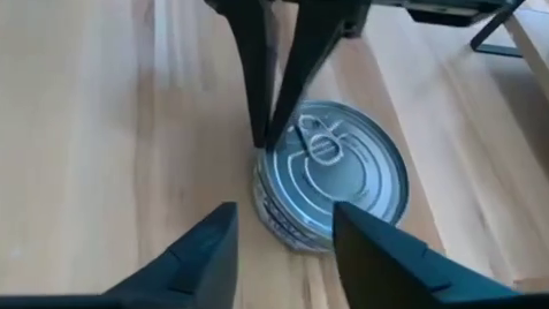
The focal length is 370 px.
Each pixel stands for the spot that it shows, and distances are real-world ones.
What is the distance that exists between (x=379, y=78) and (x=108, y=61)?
0.199 meters

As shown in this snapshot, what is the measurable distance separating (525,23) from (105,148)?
0.343 metres

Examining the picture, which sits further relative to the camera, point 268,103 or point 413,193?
point 413,193

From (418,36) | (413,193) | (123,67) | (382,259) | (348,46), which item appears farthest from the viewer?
(418,36)

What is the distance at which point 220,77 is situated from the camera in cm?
25.0

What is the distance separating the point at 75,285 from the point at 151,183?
0.060 m

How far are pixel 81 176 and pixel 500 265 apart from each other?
258 mm

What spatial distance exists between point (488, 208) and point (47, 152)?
0.282 meters

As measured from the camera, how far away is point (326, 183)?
202 millimetres

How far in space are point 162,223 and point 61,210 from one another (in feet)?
0.161

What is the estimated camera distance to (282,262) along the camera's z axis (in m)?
0.201

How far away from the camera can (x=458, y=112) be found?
1.017 ft

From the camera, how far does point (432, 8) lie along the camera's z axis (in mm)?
172

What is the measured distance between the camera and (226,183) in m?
0.213

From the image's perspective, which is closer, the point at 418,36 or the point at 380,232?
the point at 380,232

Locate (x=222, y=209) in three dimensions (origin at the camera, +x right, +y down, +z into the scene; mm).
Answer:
(-14, 14, 99)

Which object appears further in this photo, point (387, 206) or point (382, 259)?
point (387, 206)

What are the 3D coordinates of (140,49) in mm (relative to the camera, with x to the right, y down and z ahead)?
(-88, -69, 241)

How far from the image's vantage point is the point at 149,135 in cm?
21.2

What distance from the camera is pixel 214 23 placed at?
0.273 m

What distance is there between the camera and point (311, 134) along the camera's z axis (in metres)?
0.214

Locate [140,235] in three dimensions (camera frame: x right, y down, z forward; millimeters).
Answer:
(-67, 41, 184)

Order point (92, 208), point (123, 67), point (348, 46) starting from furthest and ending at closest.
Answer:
point (348, 46)
point (123, 67)
point (92, 208)
